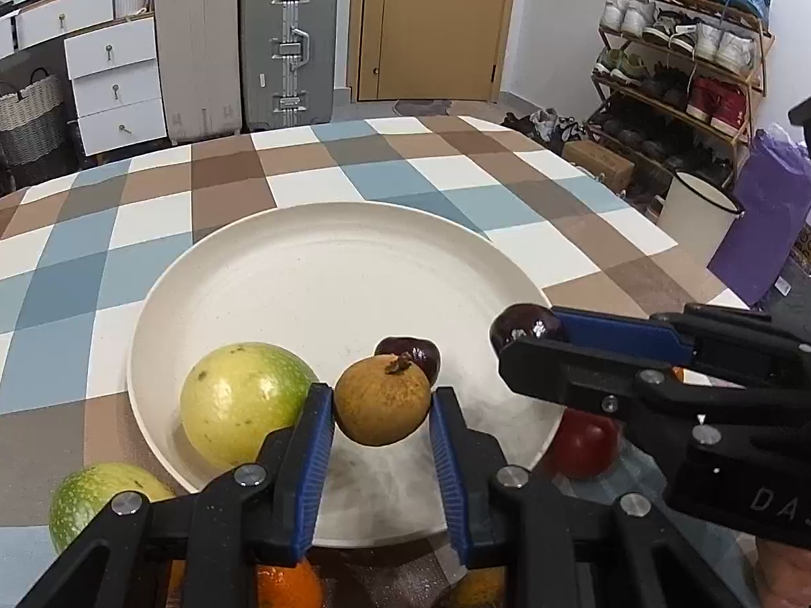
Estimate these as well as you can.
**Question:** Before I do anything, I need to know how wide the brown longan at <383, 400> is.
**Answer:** roughly 28 mm

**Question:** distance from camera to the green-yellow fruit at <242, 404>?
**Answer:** roughly 119 mm

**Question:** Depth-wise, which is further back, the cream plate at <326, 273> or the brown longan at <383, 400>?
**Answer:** the cream plate

